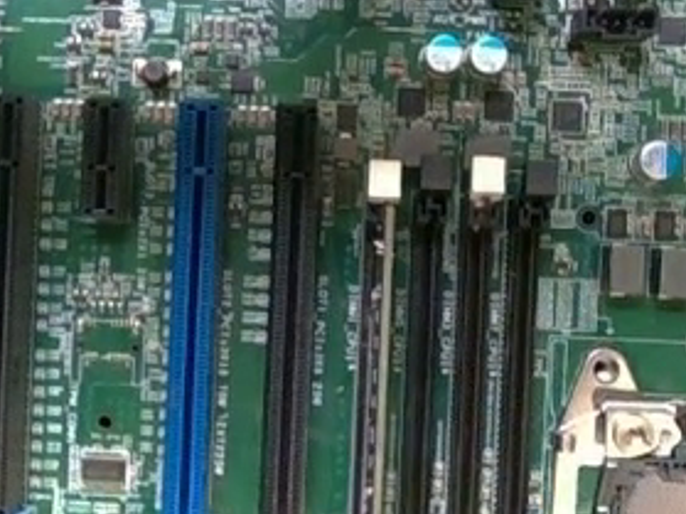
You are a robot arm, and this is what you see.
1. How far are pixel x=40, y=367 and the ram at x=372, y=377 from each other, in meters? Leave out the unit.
0.073
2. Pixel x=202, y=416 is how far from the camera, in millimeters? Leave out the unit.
203
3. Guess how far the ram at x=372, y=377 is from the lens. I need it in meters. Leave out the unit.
0.209
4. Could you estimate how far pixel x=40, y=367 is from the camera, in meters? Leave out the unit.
0.210
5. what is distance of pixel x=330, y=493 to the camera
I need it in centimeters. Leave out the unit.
21.0
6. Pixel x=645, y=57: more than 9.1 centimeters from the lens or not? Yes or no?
Yes
